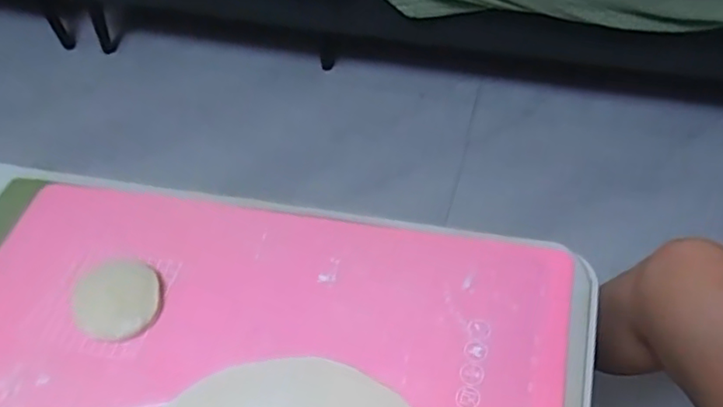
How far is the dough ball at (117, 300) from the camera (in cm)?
50.9
